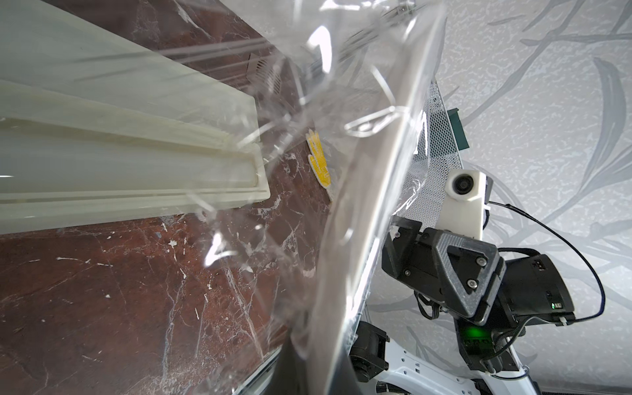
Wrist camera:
<question>Depth to pixel (562, 102), please. [centimetres] Reply in plain English.</question>
<answer>It's 53 cm away.</answer>
<question>30 cm: is pixel (539, 83) farther than that from the camera?</question>
<answer>Yes.</answer>
<question>Is pixel (56, 14) more distant from the camera than 10 cm?</question>
<answer>Yes.</answer>
<question>Say how far pixel (372, 311) is from pixel (56, 14). [centimetres] Reply in plain English.</question>
<answer>I get 90 cm.</answer>
<question>How far away does pixel (291, 189) sit from the point where this was shot in centimetres? Reply in plain English.</question>
<answer>About 55 cm.</answer>
<question>24 cm: is pixel (500, 172) farther than that from the camera?</question>
<answer>Yes.</answer>
